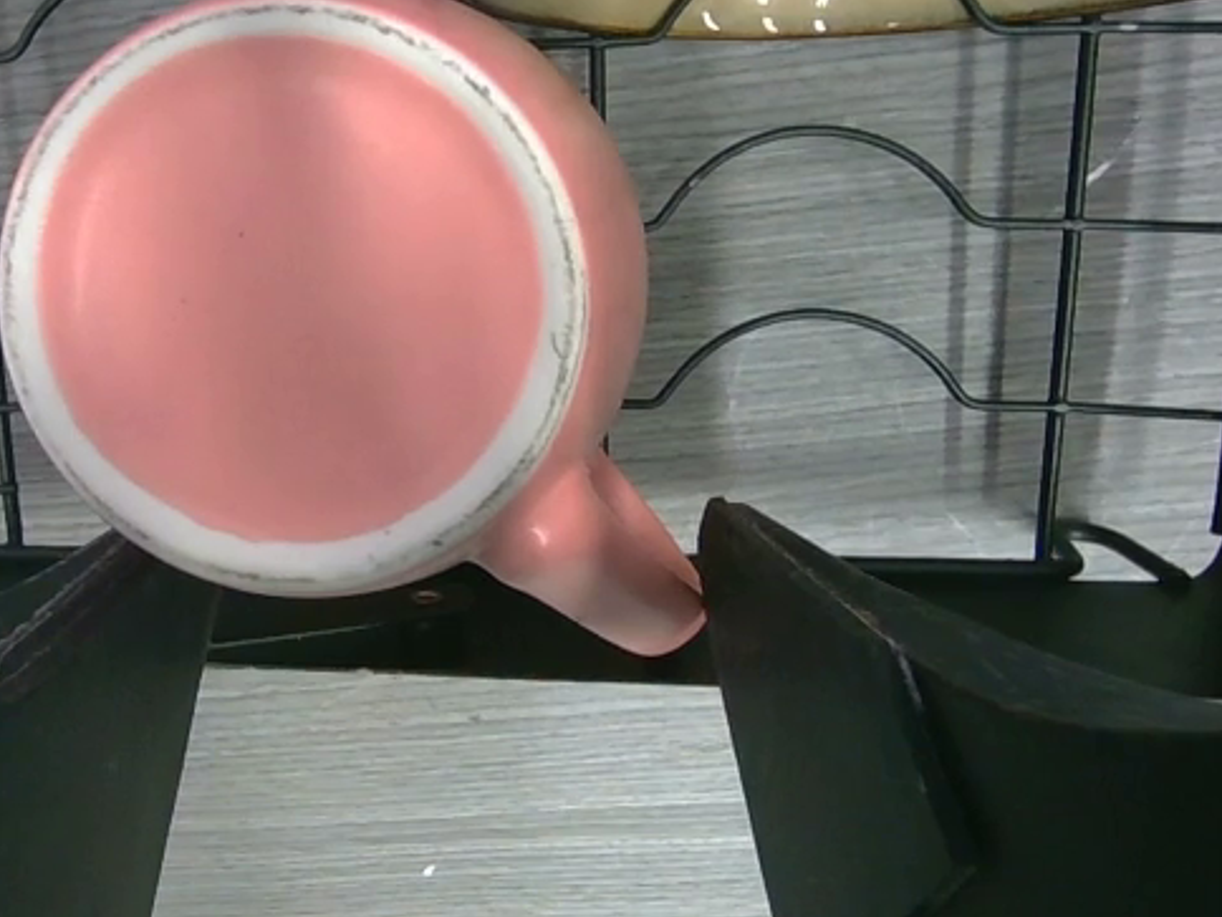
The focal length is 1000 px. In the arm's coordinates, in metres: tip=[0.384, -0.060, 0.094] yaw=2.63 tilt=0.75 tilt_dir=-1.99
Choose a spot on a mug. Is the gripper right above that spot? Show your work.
Mug: at (289, 274)
Where the gripper would land: (491, 441)
Offset right in the picture ~ -0.009 m
Offset up in the picture ~ 0.037 m
Picture right, in the arm's axes = (cos(yaw), sin(yaw)) = (cos(2.63), sin(2.63)) = (-0.872, 0.490)
Picture up, in the arm's axes = (-sin(yaw), cos(yaw)) = (-0.490, -0.872)
Move = offset right * picture right + offset up * picture up = -0.009 * (-0.872, 0.490) + 0.037 * (-0.490, -0.872) = (-0.010, -0.037) m
New position = tip + move = (0.384, -0.060) + (-0.010, -0.037) = (0.374, -0.097) m
Length of the move = sqrt((-0.010)**2 + (-0.037)**2) = 0.038 m
Lined up (within 0.02 m)? 0.038 >= 0.02, so no
